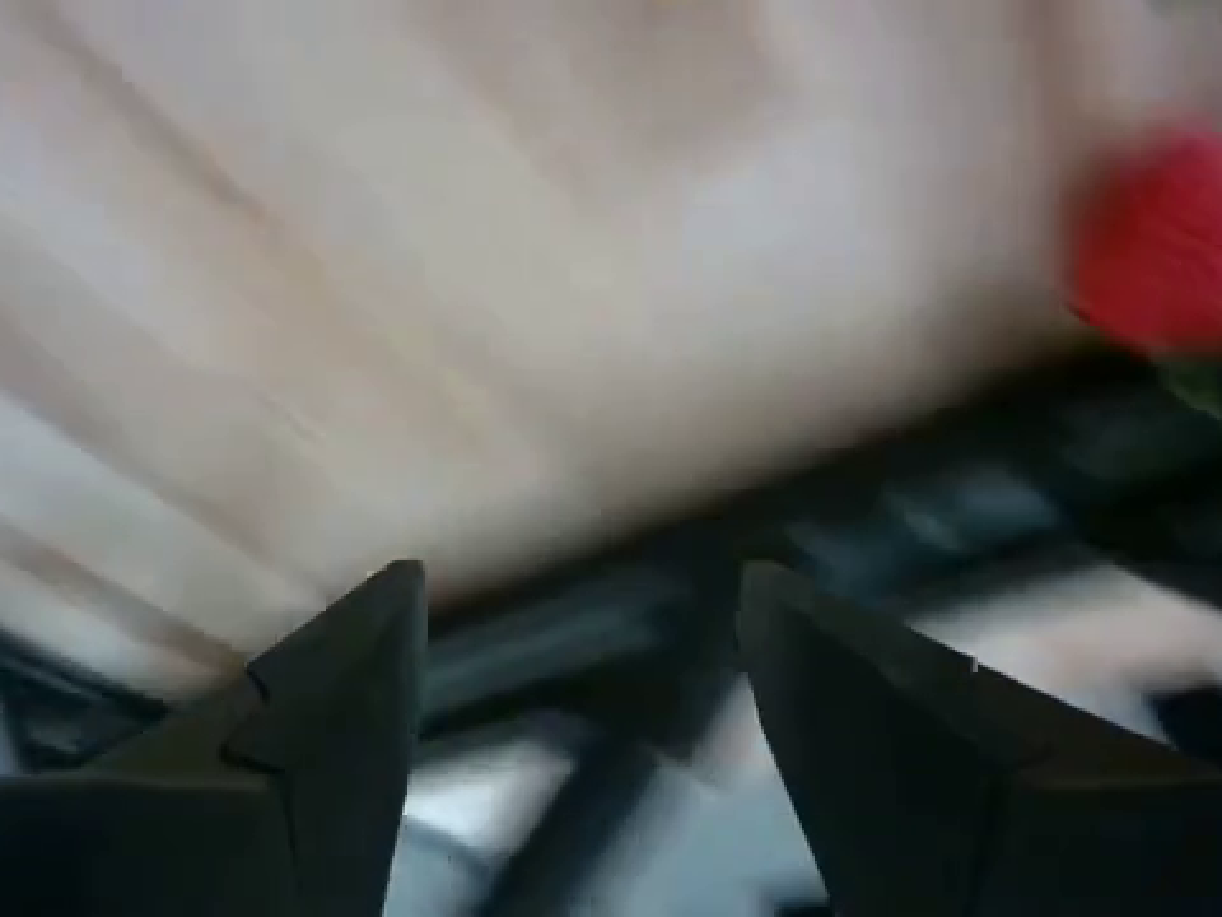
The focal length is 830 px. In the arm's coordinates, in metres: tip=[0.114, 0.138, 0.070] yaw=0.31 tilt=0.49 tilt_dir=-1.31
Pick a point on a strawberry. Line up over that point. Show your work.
Strawberry: at (1187, 250)
Going straight down, the gripper lands at: (594, 245)
Gap right in the picture ≈ 0.098 m
Gap up in the picture ≈ 0.014 m
Picture right, in the arm's axes = (cos(yaw), sin(yaw)) = (cos(0.31), sin(0.31)) = (0.952, 0.305)
Picture up, in the arm's axes = (-sin(yaw), cos(yaw)) = (-0.305, 0.952)
Move = gap right · picture right + gap up · picture up = 0.098 · (0.952, 0.305) + 0.014 · (-0.305, 0.952) = (0.089, 0.043) m
Target = tip + move = (0.114, 0.138) + (0.089, 0.043) = (0.203, 0.181) m
Length of the move = √(0.089² + 0.043²) = 0.099 m
Lined up to begin with (within 0.02 m)? 0.099 ≥ 0.02, so no
